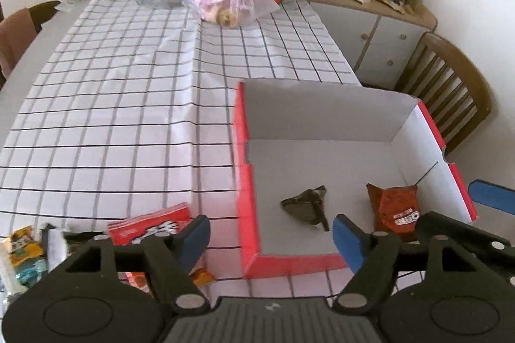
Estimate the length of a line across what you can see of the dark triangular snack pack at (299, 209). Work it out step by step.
True span ≈ 5.0 cm
Edges: (284, 211), (324, 208)
Span in the image = √((324 - 284)² + (211 - 208)²) = 40 px
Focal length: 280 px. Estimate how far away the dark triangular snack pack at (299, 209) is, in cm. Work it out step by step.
Distance = focal length × true span / span in the image = 280 × 5.0 / 40 = 35.0 cm
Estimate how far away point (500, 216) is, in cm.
69.3
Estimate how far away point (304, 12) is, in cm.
71.2
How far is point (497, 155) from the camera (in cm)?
72.2
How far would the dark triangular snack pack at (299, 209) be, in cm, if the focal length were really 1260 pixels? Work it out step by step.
Distance = focal length × true span / span in the image = 1260 × 5.0 / 40 = 157.5 cm
